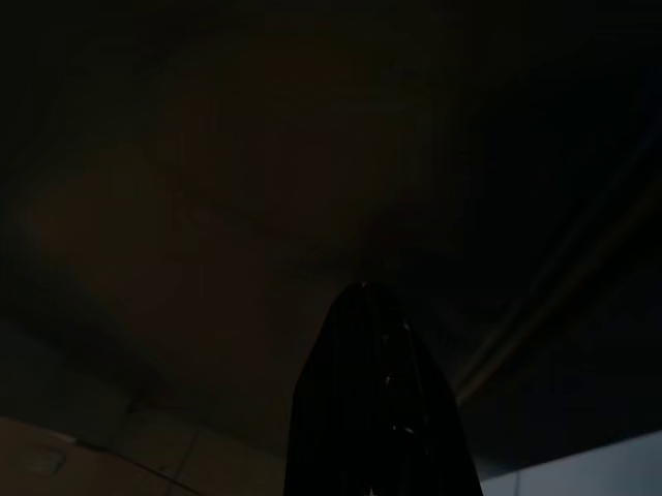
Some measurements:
How far back from the lens is pixel (108, 429)?
Answer: 77.5 cm
How far back from the lens is pixel (115, 463)?
Answer: 82.6 cm
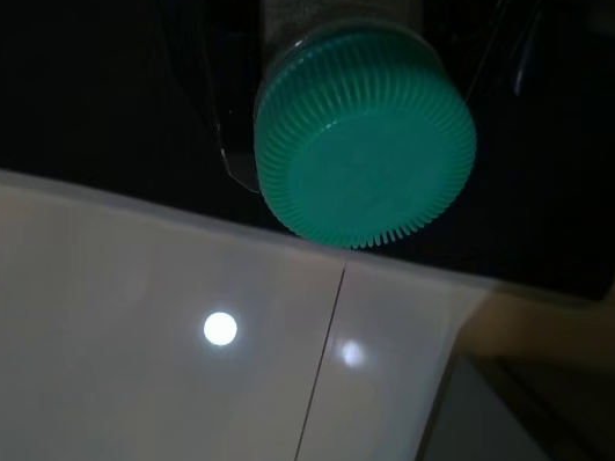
How far back from the lens is pixel (431, 165)?
Answer: 6.9 cm
How far back from the lens is pixel (491, 295)?
Answer: 71.5 cm
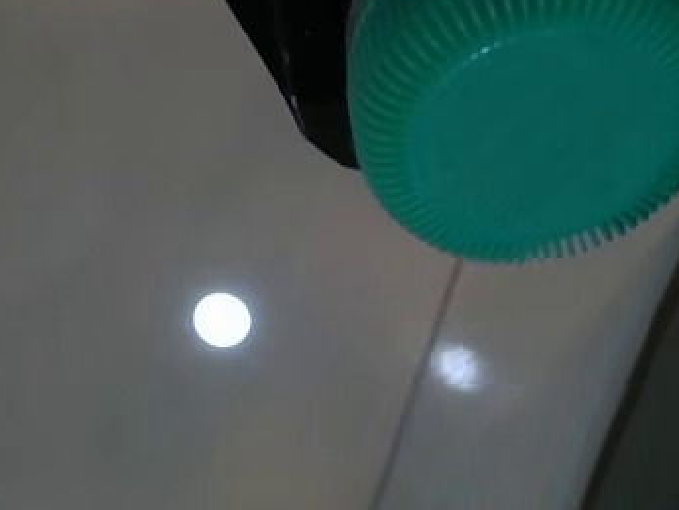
How far back from the lens is pixel (487, 284)?
Answer: 67.6 cm
How far back from the lens is pixel (426, 288)?
Answer: 67.7 cm
